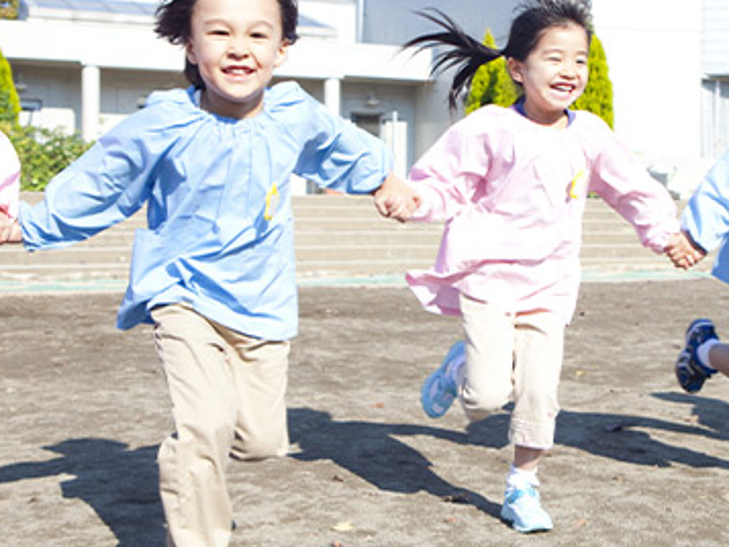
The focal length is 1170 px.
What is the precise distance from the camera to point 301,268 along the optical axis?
50.4ft

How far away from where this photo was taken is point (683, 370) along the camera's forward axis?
5701mm

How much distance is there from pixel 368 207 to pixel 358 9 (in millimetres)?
17520

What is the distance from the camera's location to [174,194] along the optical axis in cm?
363

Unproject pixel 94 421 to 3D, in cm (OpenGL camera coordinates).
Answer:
(-135, -74, -596)

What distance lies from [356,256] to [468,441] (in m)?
10.7

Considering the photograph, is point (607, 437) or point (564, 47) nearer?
point (564, 47)

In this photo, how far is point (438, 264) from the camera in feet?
15.1

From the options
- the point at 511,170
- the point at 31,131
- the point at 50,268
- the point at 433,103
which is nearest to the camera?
the point at 511,170

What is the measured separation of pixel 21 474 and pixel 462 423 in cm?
224

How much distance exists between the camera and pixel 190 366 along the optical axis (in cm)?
348

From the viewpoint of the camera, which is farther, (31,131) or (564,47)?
(31,131)

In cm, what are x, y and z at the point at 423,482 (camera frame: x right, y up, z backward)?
(24, -85, -478)

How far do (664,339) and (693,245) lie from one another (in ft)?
16.1

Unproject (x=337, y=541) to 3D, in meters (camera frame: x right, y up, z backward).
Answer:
(-0.09, -0.90, -3.96)

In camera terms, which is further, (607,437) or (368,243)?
(368,243)

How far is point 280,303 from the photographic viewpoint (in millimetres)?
3700

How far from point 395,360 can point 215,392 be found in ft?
15.5

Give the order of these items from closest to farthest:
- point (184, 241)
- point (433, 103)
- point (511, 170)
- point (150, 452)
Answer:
point (184, 241) < point (511, 170) < point (150, 452) < point (433, 103)

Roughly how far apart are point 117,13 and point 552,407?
24799 mm

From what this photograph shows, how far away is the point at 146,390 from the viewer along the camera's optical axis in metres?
6.87

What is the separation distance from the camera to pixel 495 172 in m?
4.41

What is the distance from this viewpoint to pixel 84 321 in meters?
10.3
